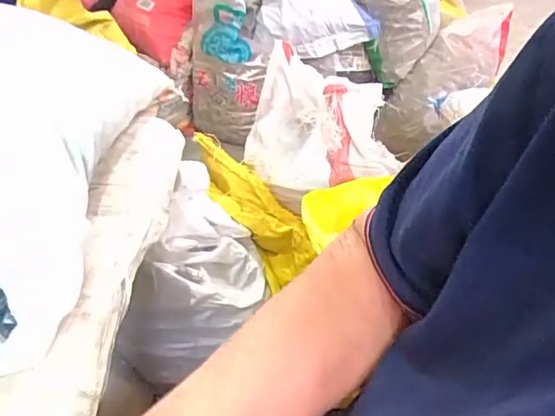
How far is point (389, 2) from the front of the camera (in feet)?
5.02

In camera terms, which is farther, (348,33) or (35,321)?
(348,33)

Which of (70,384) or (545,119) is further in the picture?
(70,384)

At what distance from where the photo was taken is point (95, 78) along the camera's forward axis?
2.643 feet

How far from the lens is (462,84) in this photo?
1.64 meters

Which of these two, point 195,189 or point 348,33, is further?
point 348,33

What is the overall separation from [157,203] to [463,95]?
632 millimetres

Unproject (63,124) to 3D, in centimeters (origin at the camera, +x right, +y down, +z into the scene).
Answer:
(-33.0, -13.0, 83.5)

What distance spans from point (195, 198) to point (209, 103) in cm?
90.7

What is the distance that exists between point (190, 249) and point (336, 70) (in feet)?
3.56

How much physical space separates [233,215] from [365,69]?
1.02 meters

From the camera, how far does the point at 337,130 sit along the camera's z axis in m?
0.90

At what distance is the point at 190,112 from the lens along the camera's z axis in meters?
1.70

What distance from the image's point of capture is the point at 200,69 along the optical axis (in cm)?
155.1

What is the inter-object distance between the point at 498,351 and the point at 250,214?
2.322 feet

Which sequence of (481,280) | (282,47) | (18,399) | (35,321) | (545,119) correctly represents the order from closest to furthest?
(545,119) < (481,280) < (18,399) < (35,321) < (282,47)

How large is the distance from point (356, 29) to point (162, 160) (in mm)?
1007

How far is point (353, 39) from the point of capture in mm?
1569

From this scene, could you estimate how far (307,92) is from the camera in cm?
98.8

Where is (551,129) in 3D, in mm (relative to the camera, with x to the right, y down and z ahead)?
(113, -33, 201)

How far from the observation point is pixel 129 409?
712 mm

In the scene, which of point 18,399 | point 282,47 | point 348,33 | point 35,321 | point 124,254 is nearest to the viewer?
point 18,399

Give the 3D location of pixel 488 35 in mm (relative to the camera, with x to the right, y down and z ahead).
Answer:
(748, -613, 1738)
